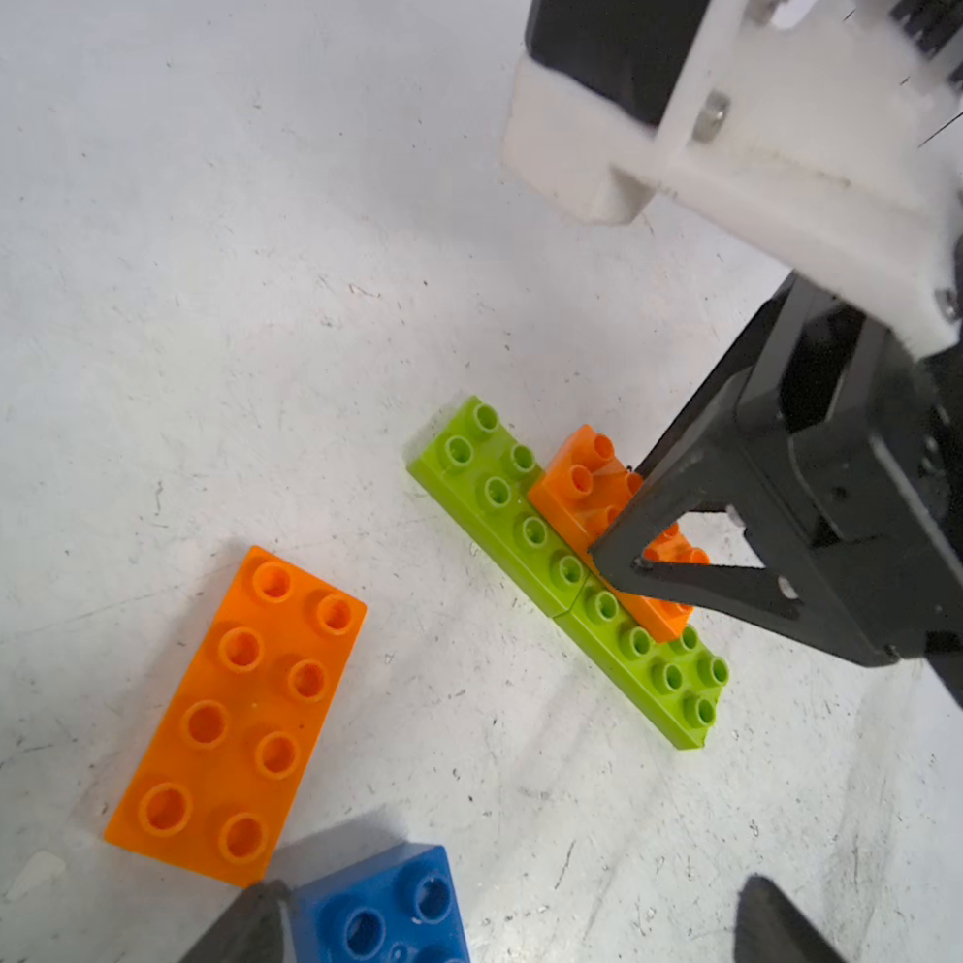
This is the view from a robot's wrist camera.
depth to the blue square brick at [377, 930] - 0.130m.
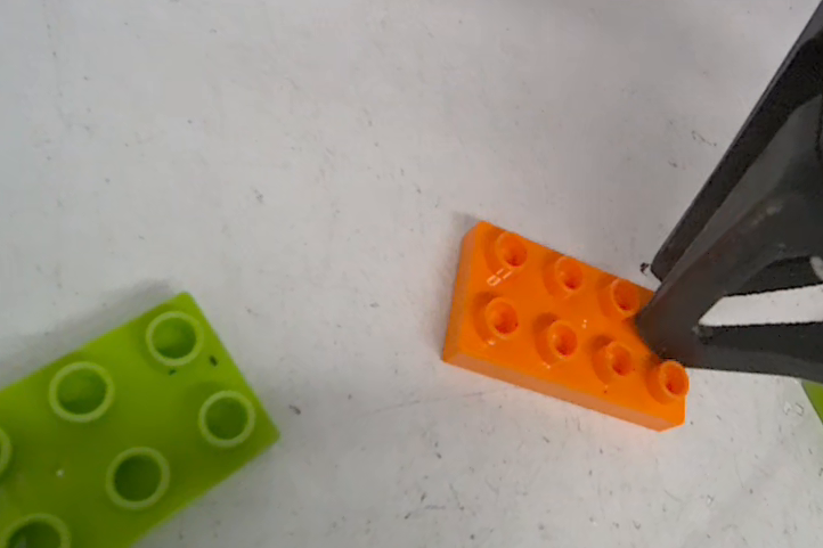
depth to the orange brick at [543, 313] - 0.179m.
